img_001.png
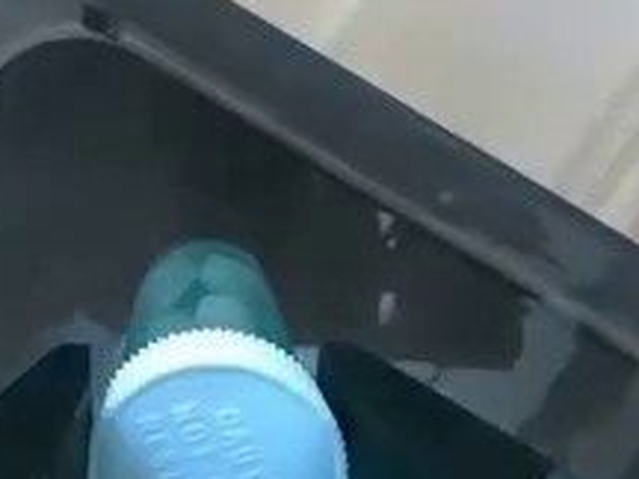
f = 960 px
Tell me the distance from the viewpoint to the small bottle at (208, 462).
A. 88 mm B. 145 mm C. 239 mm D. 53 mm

A. 88 mm

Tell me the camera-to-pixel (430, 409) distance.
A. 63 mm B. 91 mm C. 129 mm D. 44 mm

B. 91 mm

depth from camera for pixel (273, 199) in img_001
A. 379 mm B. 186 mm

B. 186 mm

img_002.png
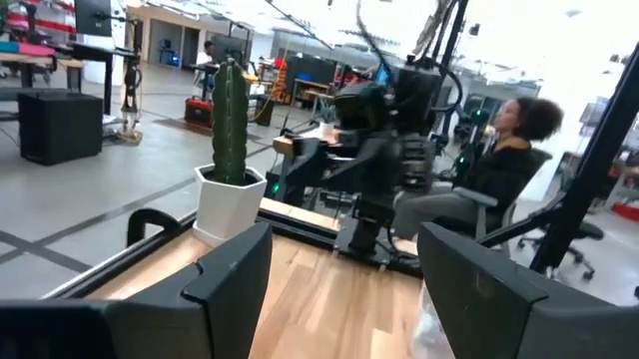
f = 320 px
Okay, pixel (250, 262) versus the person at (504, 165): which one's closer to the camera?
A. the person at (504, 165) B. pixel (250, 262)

B. pixel (250, 262)

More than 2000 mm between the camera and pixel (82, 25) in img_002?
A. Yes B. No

A. Yes

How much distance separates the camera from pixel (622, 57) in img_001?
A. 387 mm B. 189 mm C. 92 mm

B. 189 mm

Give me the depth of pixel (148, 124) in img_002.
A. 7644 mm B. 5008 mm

B. 5008 mm

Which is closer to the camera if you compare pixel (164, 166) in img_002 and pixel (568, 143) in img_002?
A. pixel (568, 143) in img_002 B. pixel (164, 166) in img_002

B. pixel (164, 166) in img_002

